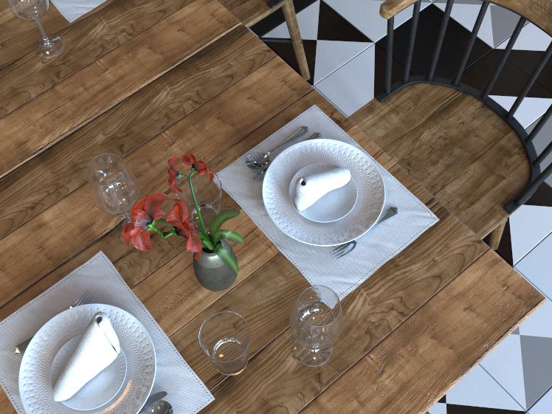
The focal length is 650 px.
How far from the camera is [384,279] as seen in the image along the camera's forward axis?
118cm

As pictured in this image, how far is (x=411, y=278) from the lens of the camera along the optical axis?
118 cm

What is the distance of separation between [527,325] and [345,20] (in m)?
1.27

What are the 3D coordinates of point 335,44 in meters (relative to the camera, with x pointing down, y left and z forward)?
(-0.60, -0.22, 2.43)

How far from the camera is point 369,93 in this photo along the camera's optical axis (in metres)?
2.32

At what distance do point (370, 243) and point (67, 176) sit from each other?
0.61m

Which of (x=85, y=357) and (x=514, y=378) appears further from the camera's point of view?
(x=514, y=378)

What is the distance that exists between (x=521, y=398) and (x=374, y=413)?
934mm

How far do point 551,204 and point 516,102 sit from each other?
0.61 m

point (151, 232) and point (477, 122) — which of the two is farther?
point (477, 122)

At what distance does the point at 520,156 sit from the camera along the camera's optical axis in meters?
1.63

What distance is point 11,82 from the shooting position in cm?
140

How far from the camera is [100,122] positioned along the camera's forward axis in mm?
1348

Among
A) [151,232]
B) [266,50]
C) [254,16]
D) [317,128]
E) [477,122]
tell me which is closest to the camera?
[151,232]

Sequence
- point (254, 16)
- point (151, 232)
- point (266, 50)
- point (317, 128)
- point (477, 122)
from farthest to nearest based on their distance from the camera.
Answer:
point (254, 16) → point (477, 122) → point (266, 50) → point (317, 128) → point (151, 232)

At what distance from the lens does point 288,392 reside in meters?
1.09

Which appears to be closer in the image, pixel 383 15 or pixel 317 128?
pixel 317 128

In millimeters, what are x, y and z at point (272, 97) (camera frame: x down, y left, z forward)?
(-230, 7, 1373)

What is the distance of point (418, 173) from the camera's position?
162 cm

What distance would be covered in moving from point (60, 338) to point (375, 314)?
554 millimetres

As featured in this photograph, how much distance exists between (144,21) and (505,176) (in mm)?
934

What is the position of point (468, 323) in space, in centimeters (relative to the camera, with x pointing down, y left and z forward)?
(20, -33, 114)

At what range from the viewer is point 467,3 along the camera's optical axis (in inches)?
99.0
